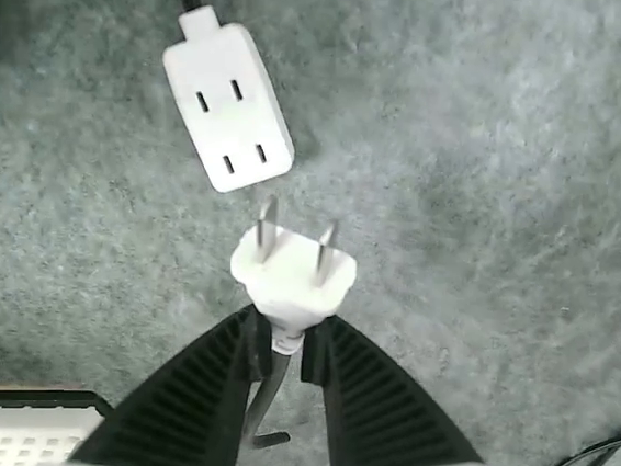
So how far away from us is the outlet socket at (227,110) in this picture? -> 6.5 in
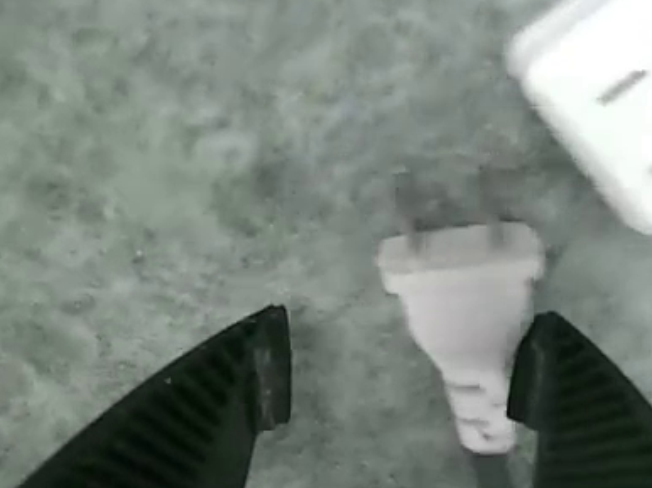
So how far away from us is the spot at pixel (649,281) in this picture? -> 5.2 in
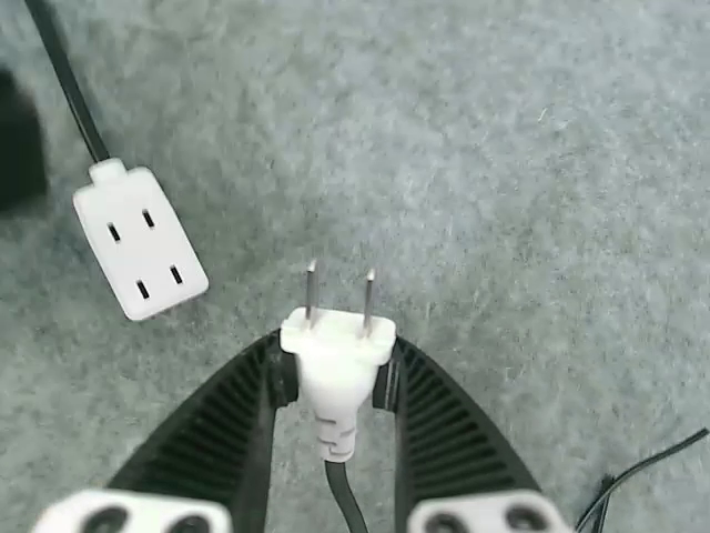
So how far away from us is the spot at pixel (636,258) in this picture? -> 10.2 in
